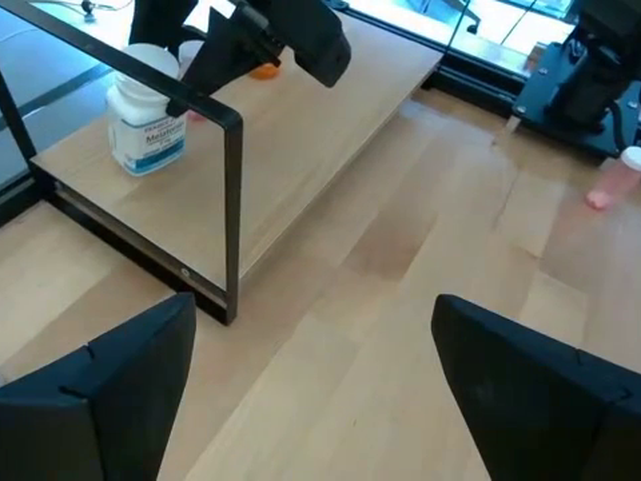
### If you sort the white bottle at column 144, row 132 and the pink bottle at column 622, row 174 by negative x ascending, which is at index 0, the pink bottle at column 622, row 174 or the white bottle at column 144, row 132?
the pink bottle

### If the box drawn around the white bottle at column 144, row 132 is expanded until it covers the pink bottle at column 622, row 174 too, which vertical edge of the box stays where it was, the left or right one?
left

